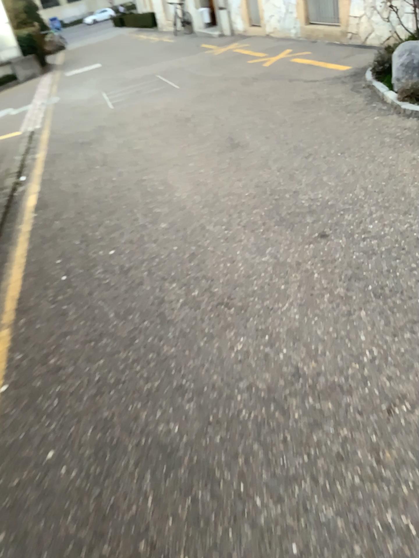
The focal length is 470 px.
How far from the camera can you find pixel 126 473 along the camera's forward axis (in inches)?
63.1

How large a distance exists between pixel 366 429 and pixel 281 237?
1.38 metres

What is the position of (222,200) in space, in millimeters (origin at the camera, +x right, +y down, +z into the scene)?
(102, -521, 3357)

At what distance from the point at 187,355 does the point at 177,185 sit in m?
2.11

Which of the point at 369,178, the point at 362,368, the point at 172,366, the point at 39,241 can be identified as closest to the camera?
the point at 362,368

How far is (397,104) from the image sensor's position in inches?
164

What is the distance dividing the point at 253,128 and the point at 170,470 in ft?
12.7

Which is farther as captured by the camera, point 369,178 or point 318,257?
point 369,178

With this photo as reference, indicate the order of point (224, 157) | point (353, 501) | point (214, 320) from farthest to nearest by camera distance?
point (224, 157) > point (214, 320) > point (353, 501)

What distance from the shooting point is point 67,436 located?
71.5 inches

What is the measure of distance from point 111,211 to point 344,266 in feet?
6.87

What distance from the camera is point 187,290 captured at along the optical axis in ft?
8.14

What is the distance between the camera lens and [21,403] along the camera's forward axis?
2.04m

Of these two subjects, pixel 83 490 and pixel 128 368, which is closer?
pixel 83 490

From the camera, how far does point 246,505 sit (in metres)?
1.40

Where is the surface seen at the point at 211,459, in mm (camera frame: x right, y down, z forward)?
(11, 627, 1565)

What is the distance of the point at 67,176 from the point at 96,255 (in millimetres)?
2059

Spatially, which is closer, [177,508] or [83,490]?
[177,508]

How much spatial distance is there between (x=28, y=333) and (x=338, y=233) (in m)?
1.78

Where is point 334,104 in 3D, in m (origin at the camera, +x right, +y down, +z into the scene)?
(1.30, -1.75, 4.86)

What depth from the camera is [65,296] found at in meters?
2.76

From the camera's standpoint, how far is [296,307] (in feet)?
6.99

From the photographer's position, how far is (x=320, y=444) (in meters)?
1.51
